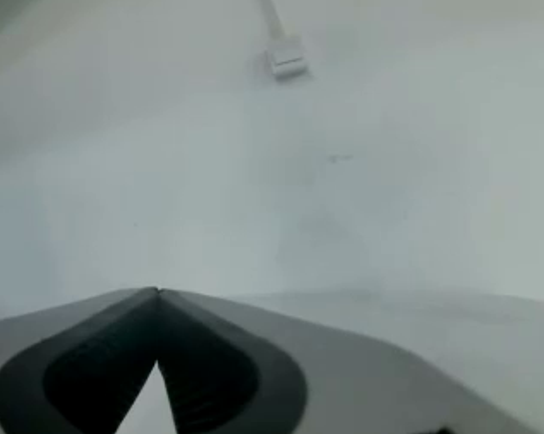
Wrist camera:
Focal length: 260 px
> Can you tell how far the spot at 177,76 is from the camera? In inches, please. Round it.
23
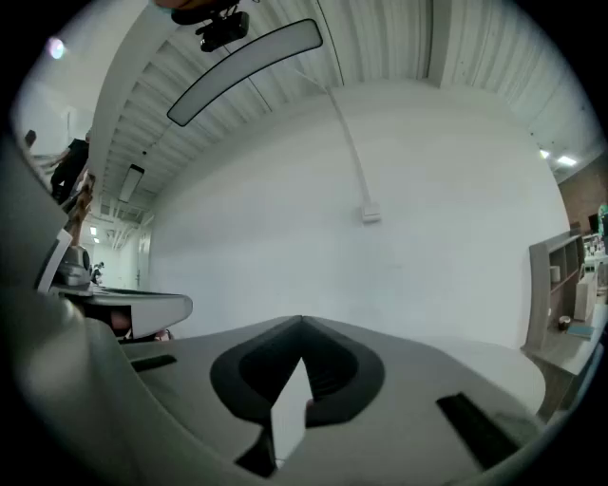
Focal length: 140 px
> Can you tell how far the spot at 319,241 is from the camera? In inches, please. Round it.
27
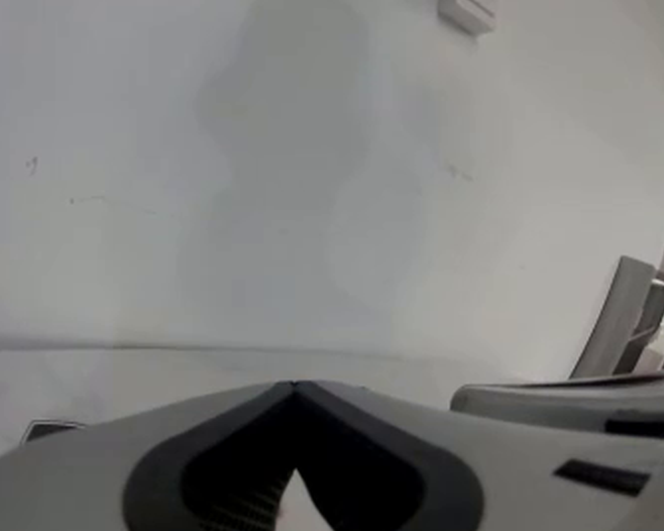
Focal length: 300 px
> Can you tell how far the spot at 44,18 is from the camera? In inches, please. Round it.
6
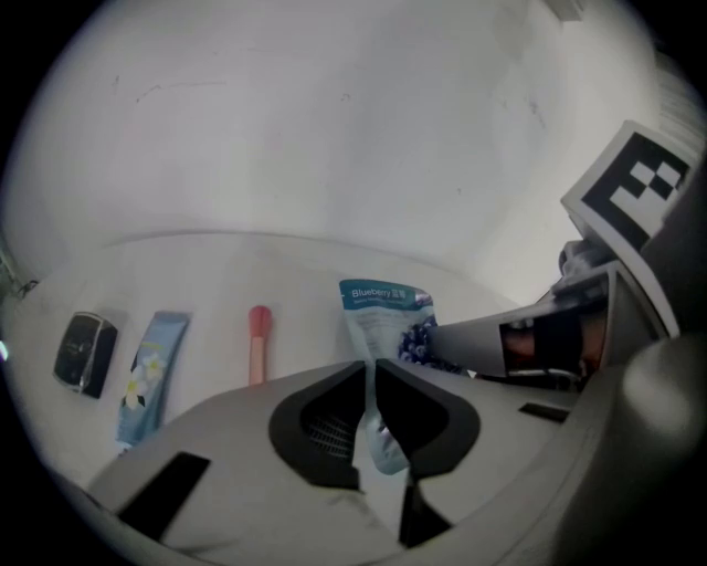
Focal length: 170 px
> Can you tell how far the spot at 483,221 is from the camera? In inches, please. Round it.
9
